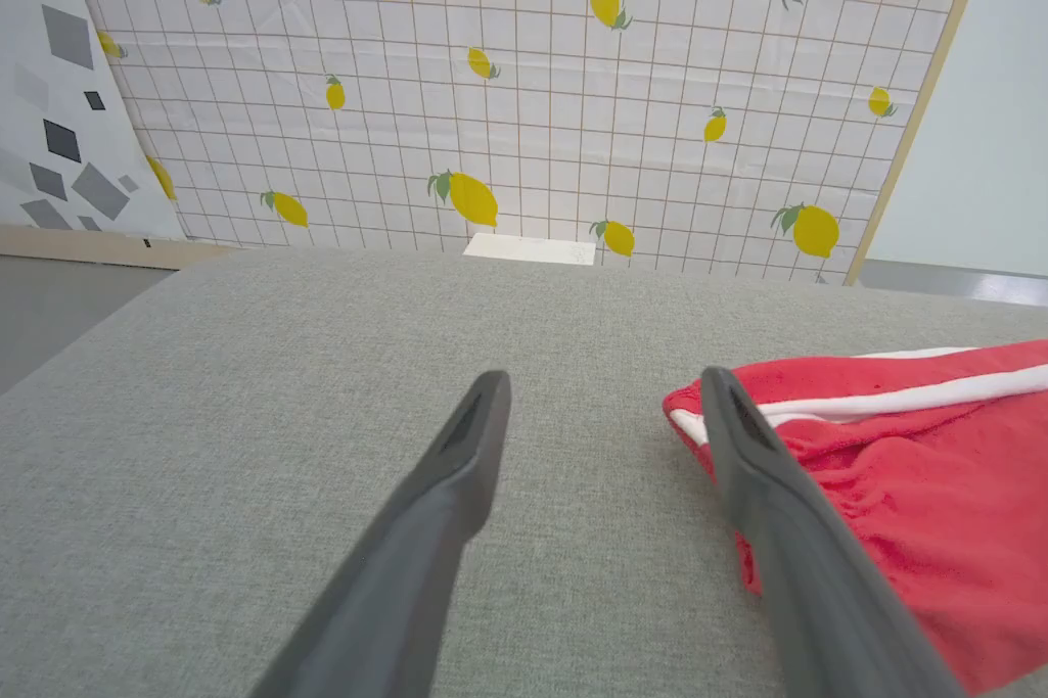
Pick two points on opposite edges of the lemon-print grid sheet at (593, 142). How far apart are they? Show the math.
Real size ≈ 126.9 cm
Edges: (140, 142), (912, 142)
Size in pixels = 912 - 140 = 772 px
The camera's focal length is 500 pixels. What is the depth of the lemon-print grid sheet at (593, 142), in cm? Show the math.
Depth = focal length · real size / size in pixels = 500 · 126.9 / 772 = 82.2 cm
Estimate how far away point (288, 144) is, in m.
0.829
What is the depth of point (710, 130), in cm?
76.7
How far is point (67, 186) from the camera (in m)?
0.901
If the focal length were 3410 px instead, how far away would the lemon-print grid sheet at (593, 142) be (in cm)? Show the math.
Depth = focal length · real size / size in pixels = 3410 · 126.9 / 772 = 560.5 cm
